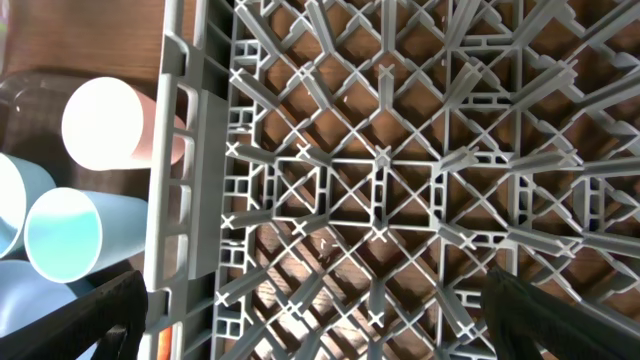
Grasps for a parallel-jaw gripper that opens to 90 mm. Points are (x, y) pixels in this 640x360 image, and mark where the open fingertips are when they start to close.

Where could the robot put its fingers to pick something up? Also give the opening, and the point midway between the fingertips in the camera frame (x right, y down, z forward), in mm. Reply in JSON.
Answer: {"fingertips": [[538, 265], [548, 219]], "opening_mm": 31, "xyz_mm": [150, 42, 213]}

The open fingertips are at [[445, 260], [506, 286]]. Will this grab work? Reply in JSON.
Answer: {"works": false, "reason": "misses"}

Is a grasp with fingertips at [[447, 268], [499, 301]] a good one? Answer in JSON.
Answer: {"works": false, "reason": "misses"}

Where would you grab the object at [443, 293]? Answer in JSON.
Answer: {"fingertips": [[445, 353], [462, 271]]}

